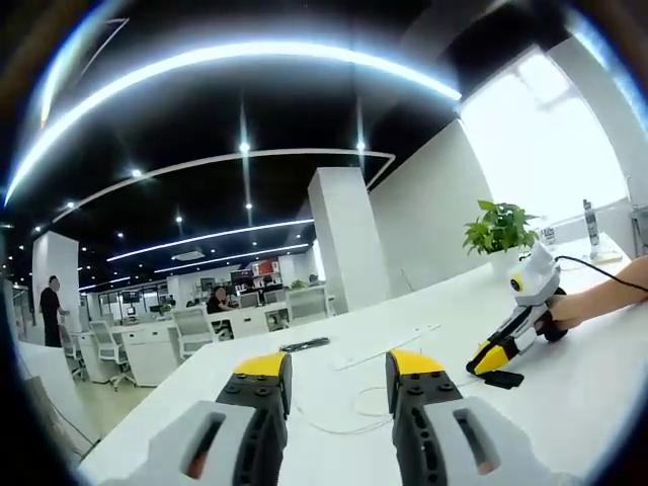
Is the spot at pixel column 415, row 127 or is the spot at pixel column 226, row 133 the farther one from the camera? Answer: Looks like the spot at pixel column 415, row 127.
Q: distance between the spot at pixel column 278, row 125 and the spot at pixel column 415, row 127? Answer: Somewhere around 1.88 m.
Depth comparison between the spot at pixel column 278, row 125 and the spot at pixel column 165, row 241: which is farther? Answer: The more distant is the spot at pixel column 165, row 241.
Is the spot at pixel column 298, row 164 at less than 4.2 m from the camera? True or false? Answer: true
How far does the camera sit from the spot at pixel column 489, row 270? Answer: The camera is 1.03 m from the spot at pixel column 489, row 270.
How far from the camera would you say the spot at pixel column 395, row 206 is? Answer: I'd say 3.54 m.
